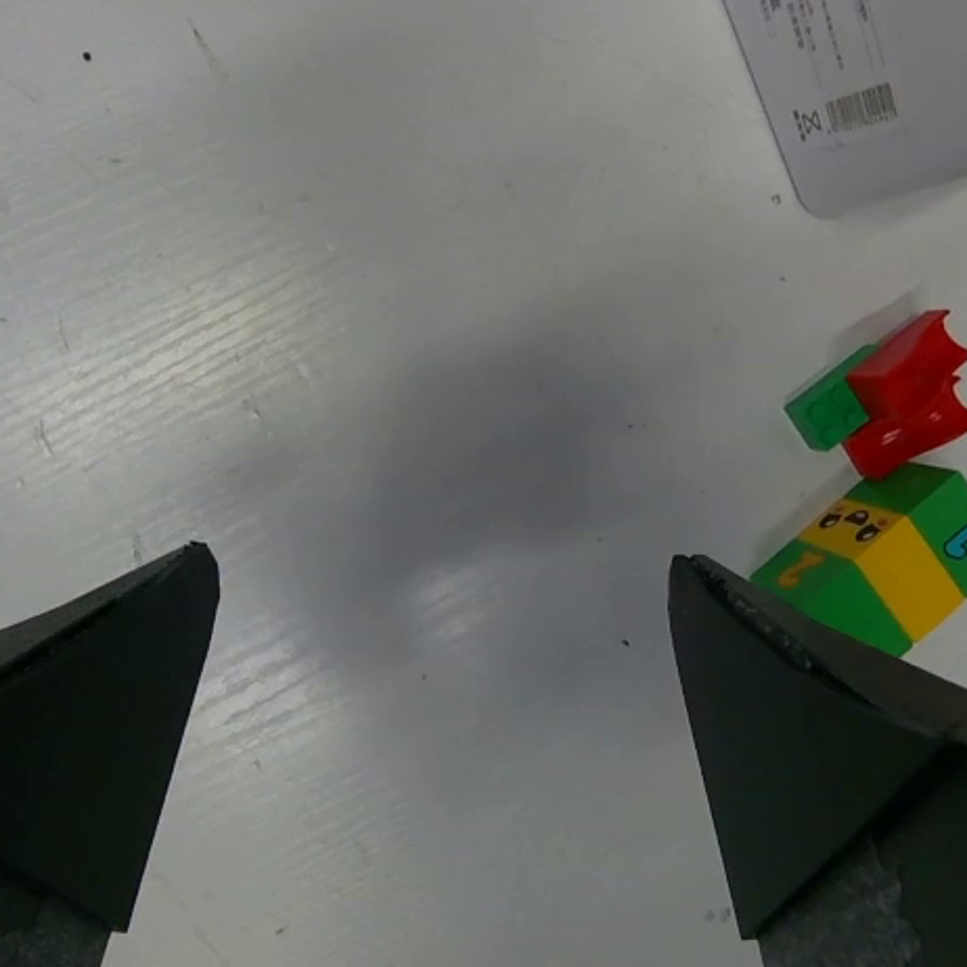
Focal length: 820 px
The left/right displacement of the green brick located at (831, 591) relative to the tool tip is 10.2 centimeters right.
I need to move sideways to line up with the yellow brick located at (901, 564), and the move is 12.2 centimeters right.
To be level with the yellow brick located at (901, 564), the gripper must still advance 4.1 centimeters.
